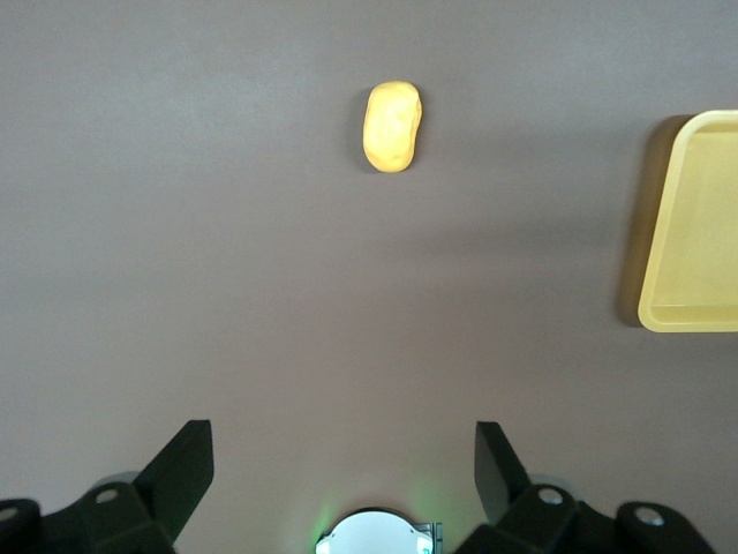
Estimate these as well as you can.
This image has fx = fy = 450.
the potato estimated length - 0.09 m.
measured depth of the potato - 0.44 m.
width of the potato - 0.06 m.
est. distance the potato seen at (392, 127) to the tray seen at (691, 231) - 0.38 m.
